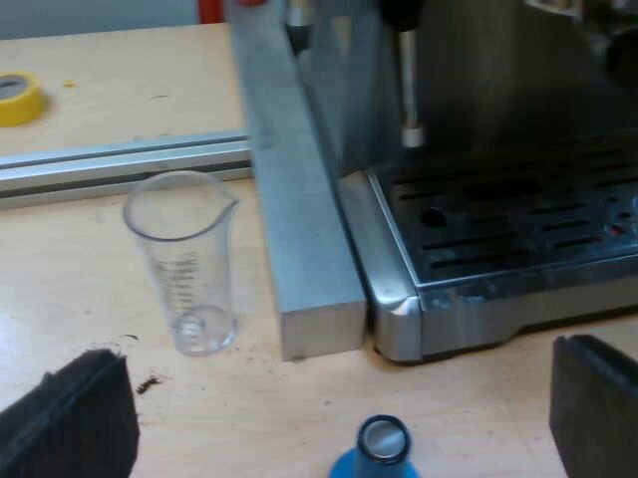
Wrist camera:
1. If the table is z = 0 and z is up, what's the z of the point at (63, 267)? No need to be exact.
Its height is 0 centimeters.
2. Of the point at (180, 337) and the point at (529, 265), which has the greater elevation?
The point at (529, 265) is higher.
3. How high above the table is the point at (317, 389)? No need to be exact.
It's 0 centimeters up.
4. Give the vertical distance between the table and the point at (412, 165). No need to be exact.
Its height is 6 centimeters.
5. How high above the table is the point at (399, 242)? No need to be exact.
Its height is 6 centimeters.
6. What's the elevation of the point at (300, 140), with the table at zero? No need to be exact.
Its height is 5 centimeters.
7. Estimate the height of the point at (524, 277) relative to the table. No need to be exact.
It's 5 centimeters up.
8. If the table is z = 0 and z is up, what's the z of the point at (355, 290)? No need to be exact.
It's 5 centimeters up.
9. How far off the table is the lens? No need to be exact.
It's 33 centimeters up.
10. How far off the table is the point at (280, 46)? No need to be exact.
Its height is 5 centimeters.
